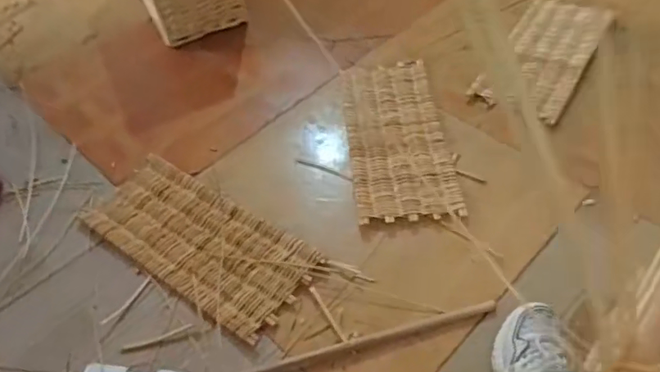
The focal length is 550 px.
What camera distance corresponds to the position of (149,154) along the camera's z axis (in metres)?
1.158

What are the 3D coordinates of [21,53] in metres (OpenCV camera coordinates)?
(-0.846, -0.363, 1.506)

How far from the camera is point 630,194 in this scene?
3.297ft

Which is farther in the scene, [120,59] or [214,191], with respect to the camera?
[120,59]

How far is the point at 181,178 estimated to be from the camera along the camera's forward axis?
3.750 ft

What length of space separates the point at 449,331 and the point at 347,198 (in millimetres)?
389

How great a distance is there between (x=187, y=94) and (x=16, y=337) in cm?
67.8

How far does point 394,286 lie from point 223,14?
39.42 inches

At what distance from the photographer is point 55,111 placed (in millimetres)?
1326

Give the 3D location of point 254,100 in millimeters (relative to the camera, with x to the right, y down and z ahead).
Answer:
(-184, -207, 1330)

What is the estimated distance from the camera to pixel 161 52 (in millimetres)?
1499

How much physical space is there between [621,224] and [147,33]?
4.207 ft

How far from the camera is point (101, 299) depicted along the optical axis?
1.048 meters

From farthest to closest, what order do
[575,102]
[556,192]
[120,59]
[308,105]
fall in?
[120,59], [308,105], [575,102], [556,192]

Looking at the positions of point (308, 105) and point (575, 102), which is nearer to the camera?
point (575, 102)

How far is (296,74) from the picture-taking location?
136.1 centimetres

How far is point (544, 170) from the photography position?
107.9cm

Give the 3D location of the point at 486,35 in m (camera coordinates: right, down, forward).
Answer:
(0.397, -0.380, 1.388)

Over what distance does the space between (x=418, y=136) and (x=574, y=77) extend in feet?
1.276

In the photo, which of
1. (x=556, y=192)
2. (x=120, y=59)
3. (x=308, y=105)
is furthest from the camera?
(x=120, y=59)

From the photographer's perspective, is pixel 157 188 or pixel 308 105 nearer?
pixel 157 188

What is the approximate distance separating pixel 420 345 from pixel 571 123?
1.944 feet

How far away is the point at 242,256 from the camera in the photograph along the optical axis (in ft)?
3.281
